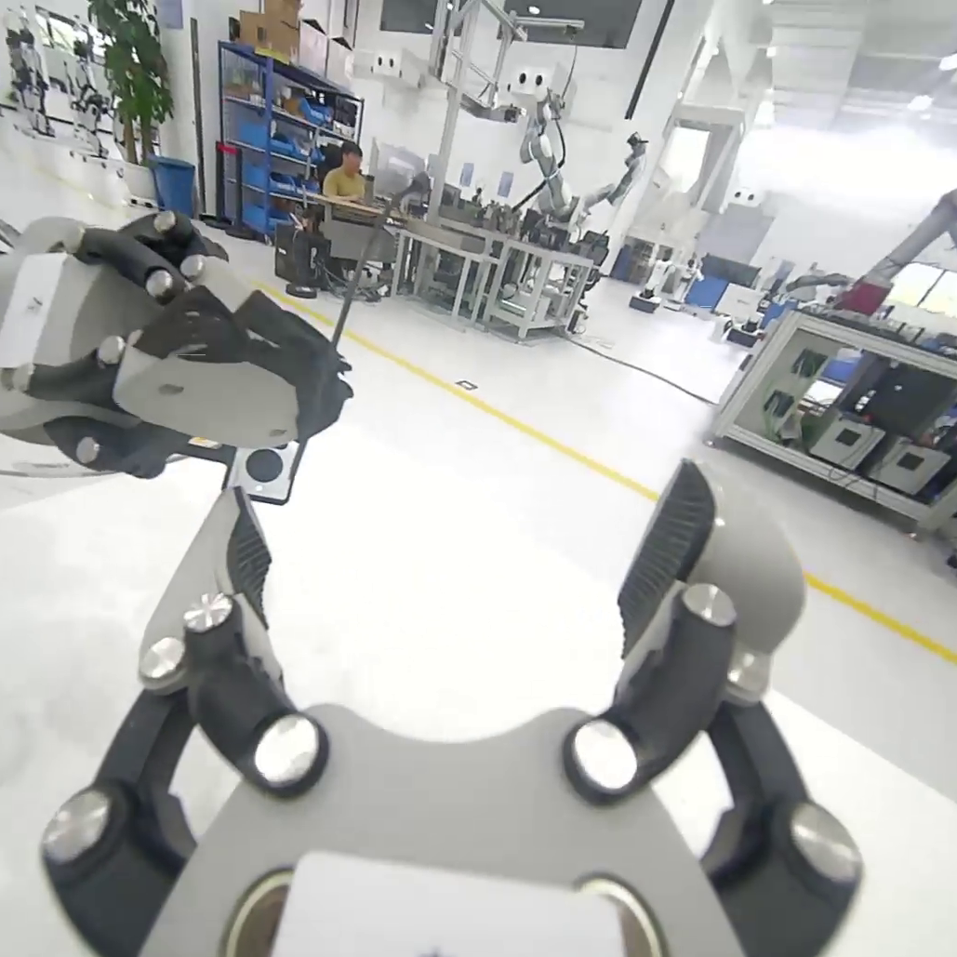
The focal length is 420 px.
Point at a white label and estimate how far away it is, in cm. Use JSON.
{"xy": [358, 919], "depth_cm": 4.4}
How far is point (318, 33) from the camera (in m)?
3.933
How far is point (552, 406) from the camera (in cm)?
274.4
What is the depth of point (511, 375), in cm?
306.9
